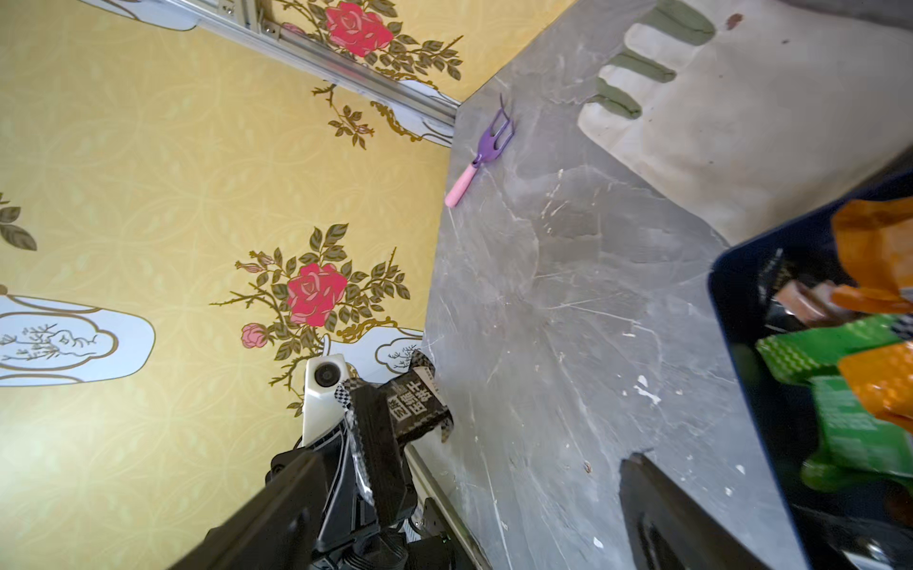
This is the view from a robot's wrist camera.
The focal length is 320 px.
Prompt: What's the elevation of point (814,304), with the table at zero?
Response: Its height is 2.4 centimetres.

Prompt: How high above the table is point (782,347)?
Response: Its height is 2.8 centimetres.

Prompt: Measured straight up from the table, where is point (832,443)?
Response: Its height is 2.7 centimetres.

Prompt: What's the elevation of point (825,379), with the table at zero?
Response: It's 2.9 centimetres up.

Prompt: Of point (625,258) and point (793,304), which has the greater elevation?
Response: It's point (793,304).

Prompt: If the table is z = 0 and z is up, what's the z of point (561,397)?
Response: Its height is 0.0 centimetres.

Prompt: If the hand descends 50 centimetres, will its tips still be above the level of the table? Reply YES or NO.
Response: NO

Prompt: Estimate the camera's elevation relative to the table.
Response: The camera is at 28.1 centimetres.

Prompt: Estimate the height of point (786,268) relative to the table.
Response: It's 2.0 centimetres up.

